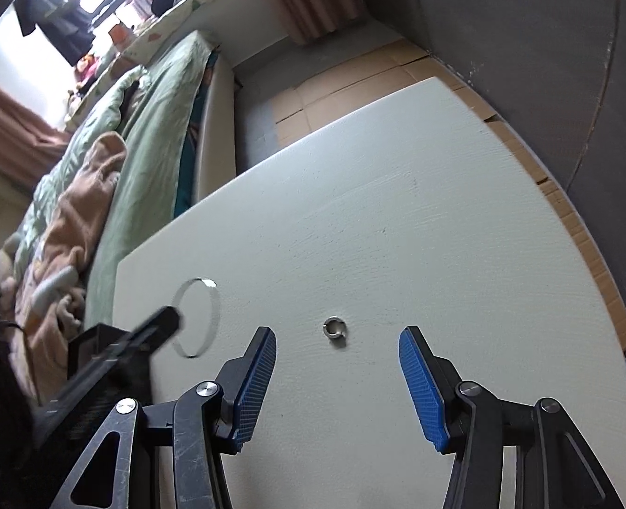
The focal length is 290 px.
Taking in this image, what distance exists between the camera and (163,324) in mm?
160

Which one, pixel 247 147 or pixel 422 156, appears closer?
pixel 422 156

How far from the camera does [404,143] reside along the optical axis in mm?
192

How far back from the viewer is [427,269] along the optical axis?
0.153m

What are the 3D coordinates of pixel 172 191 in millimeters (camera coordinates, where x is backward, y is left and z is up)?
(-522, 283, 126)

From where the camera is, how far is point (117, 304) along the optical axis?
29.6cm

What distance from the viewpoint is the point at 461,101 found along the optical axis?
0.181 metres

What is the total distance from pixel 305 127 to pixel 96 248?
31.26 inches

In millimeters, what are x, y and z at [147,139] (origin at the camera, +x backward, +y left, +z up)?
(-520, 366, 251)

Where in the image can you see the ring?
(334, 328)

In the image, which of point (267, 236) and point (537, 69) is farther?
point (537, 69)

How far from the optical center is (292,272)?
195 millimetres

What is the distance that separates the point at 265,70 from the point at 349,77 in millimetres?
619

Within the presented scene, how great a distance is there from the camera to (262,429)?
0.160 m

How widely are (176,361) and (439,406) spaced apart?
0.218 meters

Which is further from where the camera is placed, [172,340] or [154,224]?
[154,224]

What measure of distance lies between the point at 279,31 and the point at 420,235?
164.0 cm

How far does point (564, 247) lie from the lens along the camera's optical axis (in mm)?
113
